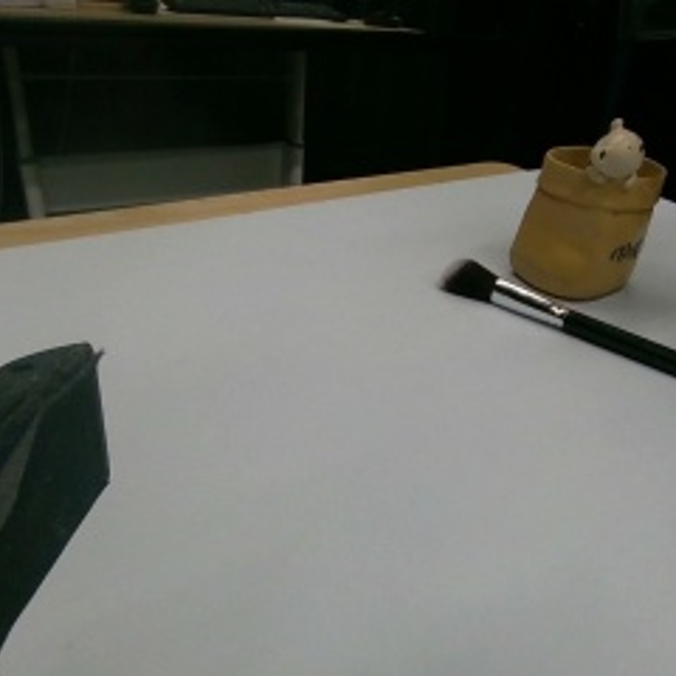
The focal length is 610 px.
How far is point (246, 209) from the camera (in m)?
0.515
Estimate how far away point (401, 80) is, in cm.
220.6
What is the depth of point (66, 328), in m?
0.314
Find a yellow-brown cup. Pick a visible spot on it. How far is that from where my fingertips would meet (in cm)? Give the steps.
Where the fingertips would meet: at (391, 379), depth ≈ 11.4 cm
Yellow-brown cup: at (581, 235), depth ≈ 36.1 cm
Forward = object depth - fingertip depth = 36.1 - 11.4 = 24.7 cm
Right of the fingertips ≈ 13.4 cm
Down from the fingertips ≈ -6.9 cm
Total distance = √(forward² + right² + down²) = √(24.7² + 13.4² + (-6.9)²) = 28.9 cm
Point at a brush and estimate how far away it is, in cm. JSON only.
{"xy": [471, 283], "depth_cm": 37.0}
